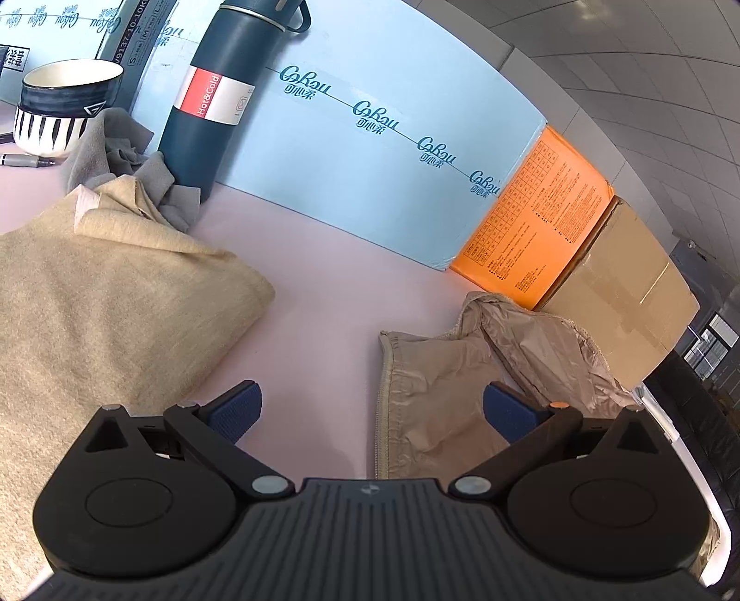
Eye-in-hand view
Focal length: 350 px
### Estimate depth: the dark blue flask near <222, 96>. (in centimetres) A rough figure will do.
About 23cm from the camera.

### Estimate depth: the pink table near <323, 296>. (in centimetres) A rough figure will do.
About 28cm from the camera.

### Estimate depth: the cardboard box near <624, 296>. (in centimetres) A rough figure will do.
About 53cm from the camera.

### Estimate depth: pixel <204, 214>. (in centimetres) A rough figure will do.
About 28cm from the camera.

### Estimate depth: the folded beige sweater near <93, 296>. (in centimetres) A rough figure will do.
About 13cm from the camera.

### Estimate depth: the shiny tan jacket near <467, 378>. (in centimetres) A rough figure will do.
About 27cm from the camera.

